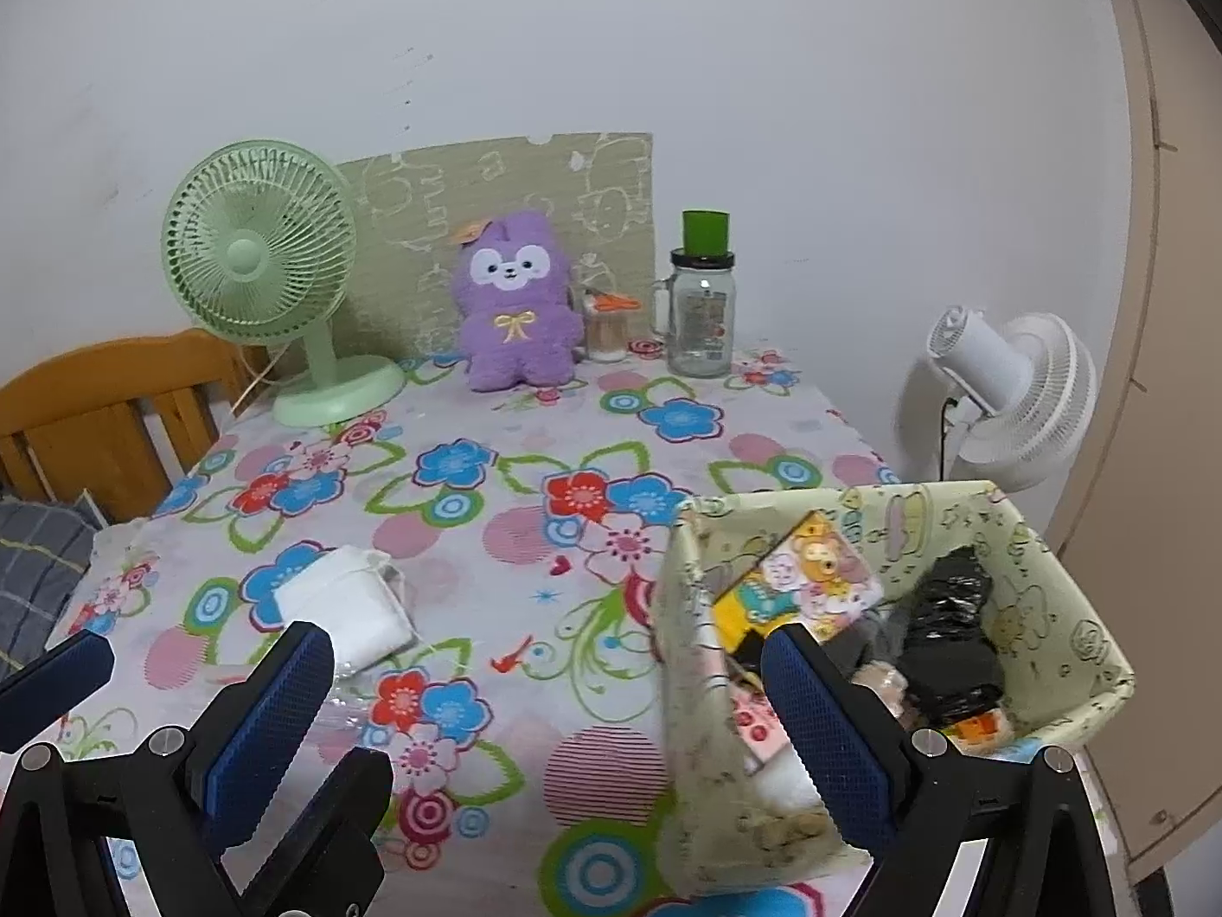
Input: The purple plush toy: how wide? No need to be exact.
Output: 122 mm.
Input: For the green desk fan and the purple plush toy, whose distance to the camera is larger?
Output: The purple plush toy.
